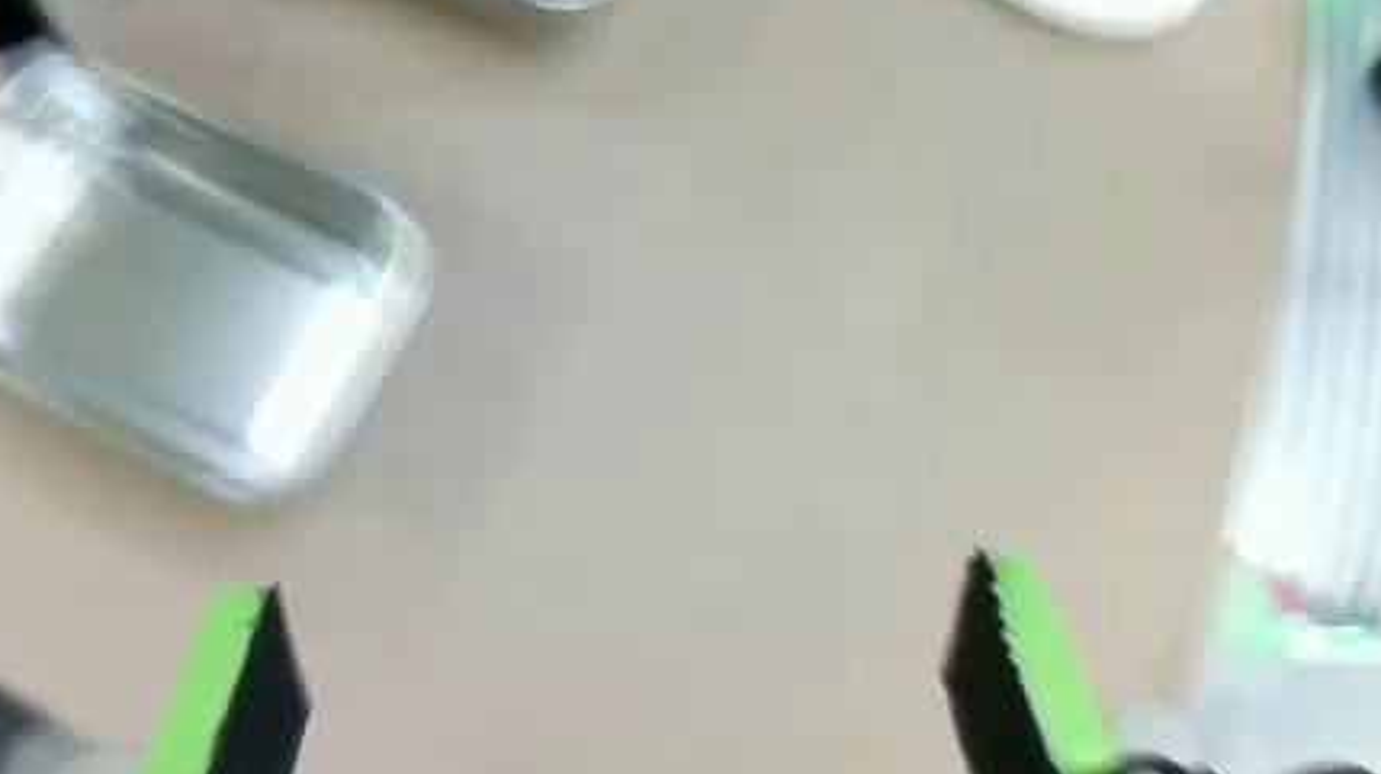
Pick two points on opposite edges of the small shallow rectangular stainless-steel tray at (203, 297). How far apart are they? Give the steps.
Real size: about 12.6 cm
Edge pixels: (72, 414), (225, 128)
Apparent size = sqrt((225 - 72)^2 + (414 - 128)^2) = 324 px
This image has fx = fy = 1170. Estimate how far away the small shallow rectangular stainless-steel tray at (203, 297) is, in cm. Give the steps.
Depth = focal length * real size / apparent size = 1170 * 12.6 / 324 = 45.5 cm
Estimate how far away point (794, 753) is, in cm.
43.3
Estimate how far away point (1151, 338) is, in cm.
51.4
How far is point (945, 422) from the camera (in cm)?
48.7
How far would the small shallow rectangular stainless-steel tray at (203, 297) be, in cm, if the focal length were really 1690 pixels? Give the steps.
Depth = focal length * real size / apparent size = 1690 * 12.6 / 324 = 65.7 cm
